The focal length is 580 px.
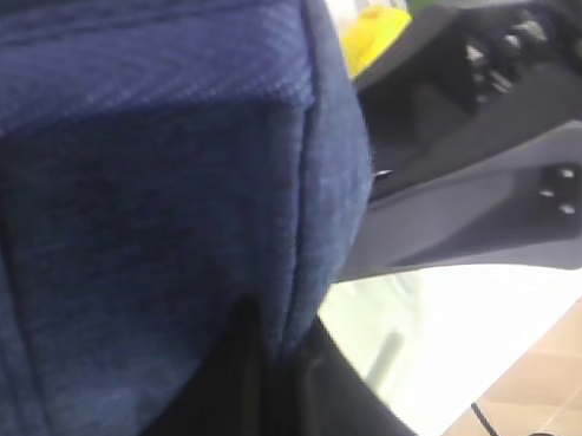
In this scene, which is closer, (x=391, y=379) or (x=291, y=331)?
(x=291, y=331)

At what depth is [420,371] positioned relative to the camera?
1.199ft

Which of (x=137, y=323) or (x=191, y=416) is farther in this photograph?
(x=137, y=323)

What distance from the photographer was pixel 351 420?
7.7 centimetres

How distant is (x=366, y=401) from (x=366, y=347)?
0.876 ft

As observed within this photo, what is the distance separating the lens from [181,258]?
11.1 centimetres

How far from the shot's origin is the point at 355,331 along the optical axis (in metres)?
0.337

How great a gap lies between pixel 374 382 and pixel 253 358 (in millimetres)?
271

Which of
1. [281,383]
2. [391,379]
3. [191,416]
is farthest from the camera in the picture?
[391,379]

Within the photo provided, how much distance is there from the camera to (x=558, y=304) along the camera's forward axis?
42.1 cm

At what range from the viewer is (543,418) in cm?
169.9

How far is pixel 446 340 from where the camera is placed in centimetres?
37.2

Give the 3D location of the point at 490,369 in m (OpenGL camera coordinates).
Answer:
(0.130, -0.099, -0.396)

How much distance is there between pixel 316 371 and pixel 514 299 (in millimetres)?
341

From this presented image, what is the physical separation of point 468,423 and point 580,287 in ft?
3.968

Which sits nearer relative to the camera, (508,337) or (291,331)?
(291,331)

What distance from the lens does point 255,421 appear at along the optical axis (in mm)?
81

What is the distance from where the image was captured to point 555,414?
1.724 meters

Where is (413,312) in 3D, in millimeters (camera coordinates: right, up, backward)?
(73, -56, -356)

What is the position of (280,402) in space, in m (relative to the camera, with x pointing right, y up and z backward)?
(-0.002, -0.030, -0.098)

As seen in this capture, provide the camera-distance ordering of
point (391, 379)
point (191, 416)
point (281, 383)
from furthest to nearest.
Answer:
point (391, 379), point (281, 383), point (191, 416)

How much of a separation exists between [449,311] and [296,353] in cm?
29.3

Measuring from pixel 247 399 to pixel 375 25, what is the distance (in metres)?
0.228
